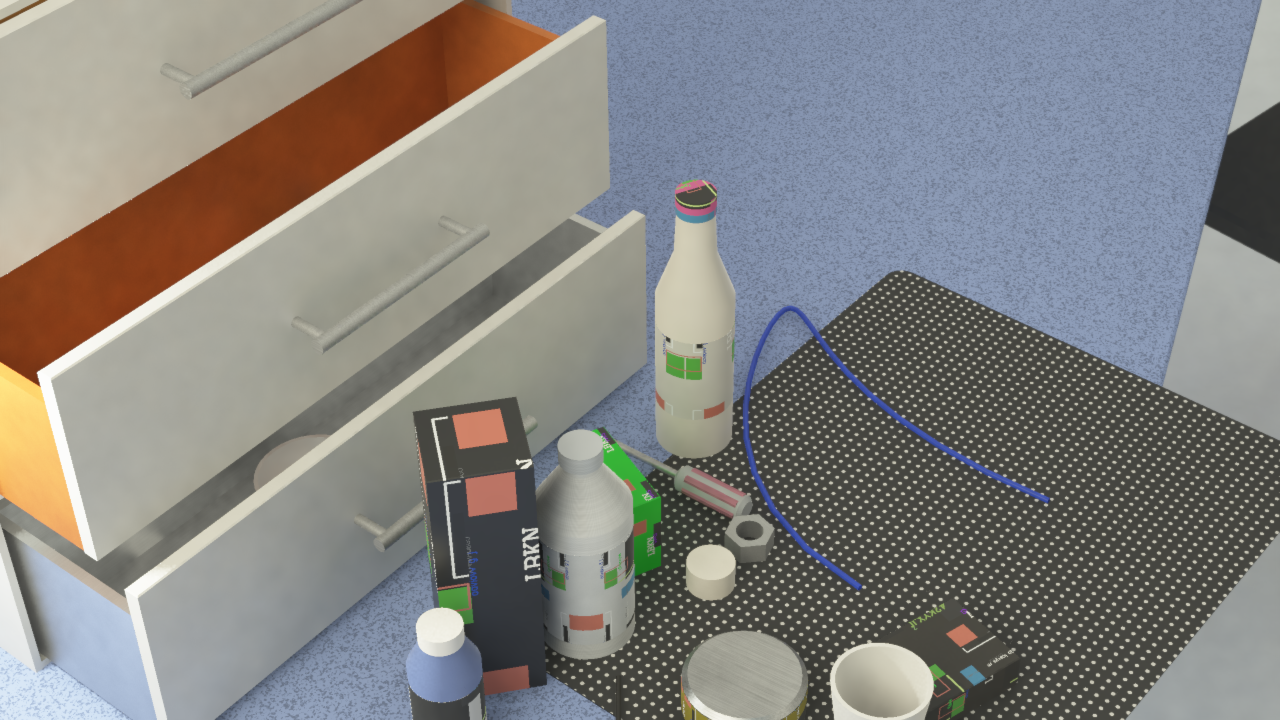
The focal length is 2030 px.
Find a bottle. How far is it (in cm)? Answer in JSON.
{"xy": [445, 670], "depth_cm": 128.9}
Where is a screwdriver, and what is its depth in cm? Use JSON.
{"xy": [700, 486], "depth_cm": 151.7}
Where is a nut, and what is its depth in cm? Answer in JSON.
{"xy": [753, 530], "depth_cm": 149.9}
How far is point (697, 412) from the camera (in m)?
1.540
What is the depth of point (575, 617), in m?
1.387
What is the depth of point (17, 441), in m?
1.248
